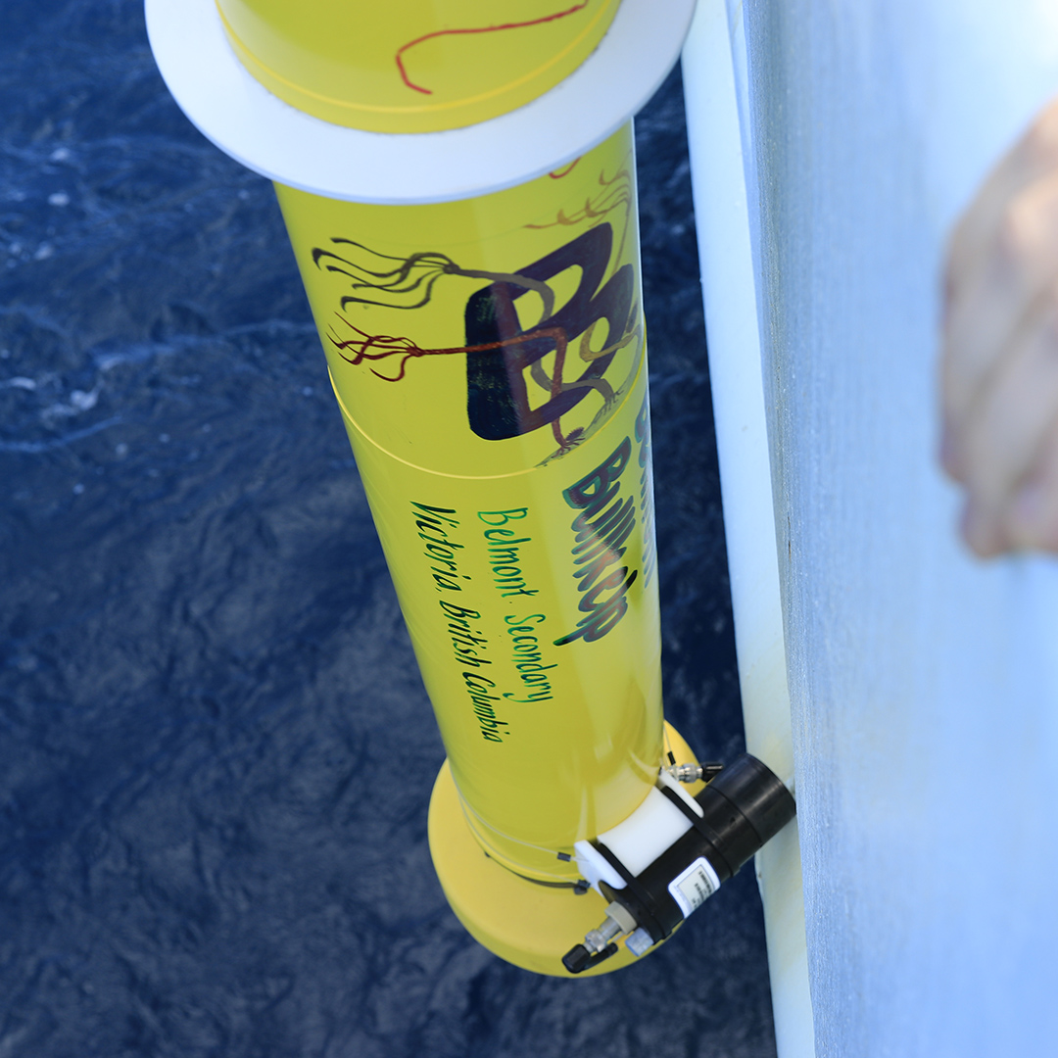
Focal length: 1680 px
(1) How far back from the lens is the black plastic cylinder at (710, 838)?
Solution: Somewhere near 4.1ft.
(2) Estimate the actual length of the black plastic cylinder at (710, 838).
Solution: Maybe 0.5ft.
